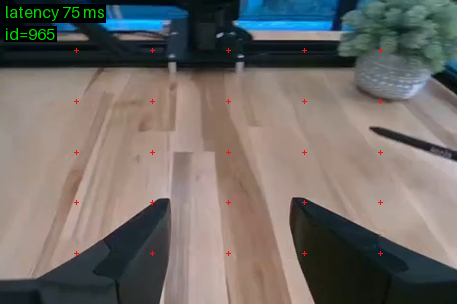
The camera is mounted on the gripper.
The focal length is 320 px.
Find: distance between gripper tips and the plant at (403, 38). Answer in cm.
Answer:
My estimate: 37.2 centimeters.
